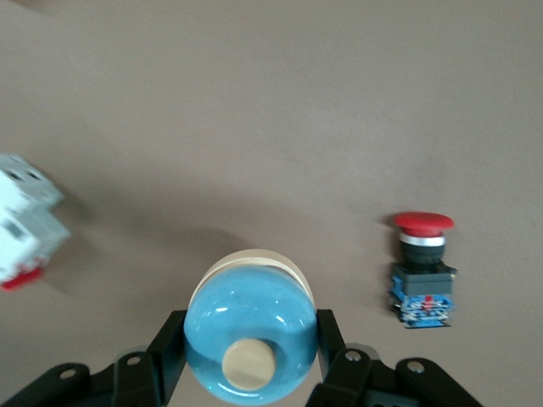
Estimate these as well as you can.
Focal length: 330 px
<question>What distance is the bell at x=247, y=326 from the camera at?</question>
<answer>It's about 0.126 m away.</answer>
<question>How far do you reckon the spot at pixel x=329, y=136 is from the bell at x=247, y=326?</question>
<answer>Looks like 0.157 m.</answer>
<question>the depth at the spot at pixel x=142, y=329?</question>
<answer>Maybe 0.251 m.</answer>
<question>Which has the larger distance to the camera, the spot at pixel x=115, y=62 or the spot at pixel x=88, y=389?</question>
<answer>The spot at pixel x=115, y=62, by depth.</answer>
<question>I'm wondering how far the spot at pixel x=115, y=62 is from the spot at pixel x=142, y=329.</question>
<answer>It's about 0.198 m.</answer>
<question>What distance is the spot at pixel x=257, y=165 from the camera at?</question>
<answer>The camera is 0.240 m from the spot at pixel x=257, y=165.</answer>
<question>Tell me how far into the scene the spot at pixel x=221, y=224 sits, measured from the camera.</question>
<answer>Roughly 0.244 m.</answer>
